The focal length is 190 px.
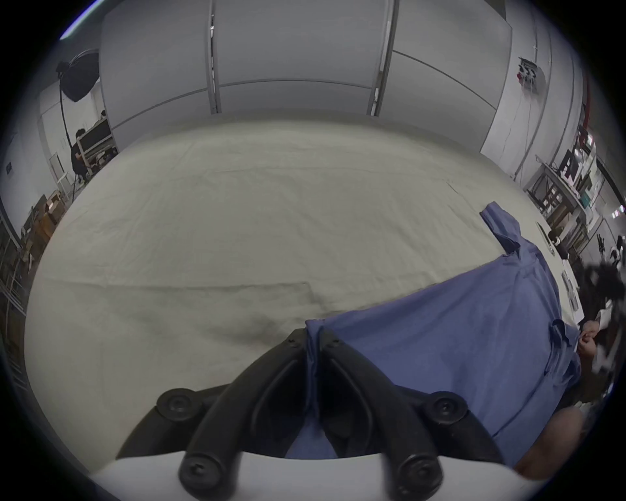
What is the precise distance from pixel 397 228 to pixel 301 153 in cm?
22.1

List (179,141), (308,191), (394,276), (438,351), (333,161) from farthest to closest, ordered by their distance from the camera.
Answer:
(179,141)
(333,161)
(308,191)
(394,276)
(438,351)

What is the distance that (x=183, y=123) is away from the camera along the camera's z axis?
52.1 cm

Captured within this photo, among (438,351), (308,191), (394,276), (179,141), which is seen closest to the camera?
(438,351)

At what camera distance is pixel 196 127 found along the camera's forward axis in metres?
0.450

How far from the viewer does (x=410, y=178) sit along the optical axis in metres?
0.305

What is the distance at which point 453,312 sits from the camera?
5.82 inches

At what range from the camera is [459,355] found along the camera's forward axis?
12.2 cm

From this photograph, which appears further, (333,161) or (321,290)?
(333,161)

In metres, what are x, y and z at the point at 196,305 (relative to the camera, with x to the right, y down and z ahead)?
(-0.107, 0.049, 0.143)

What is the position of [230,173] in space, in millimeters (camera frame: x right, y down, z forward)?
(-134, -127, 265)

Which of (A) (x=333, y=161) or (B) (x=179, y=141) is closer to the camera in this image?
(A) (x=333, y=161)

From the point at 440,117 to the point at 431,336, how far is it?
62.89 inches

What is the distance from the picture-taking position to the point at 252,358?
0.412 ft

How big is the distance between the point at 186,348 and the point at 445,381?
226 mm

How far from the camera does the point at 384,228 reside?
0.712 feet

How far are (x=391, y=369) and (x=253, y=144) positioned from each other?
42.8cm

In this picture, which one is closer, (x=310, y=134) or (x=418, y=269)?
(x=418, y=269)

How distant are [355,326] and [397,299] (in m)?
0.053

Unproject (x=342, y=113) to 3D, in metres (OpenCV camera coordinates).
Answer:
(0.118, -0.553, 0.603)

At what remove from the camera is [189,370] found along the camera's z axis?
0.110 meters

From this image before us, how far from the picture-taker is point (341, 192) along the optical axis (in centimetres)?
25.1

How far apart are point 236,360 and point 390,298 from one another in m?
0.147
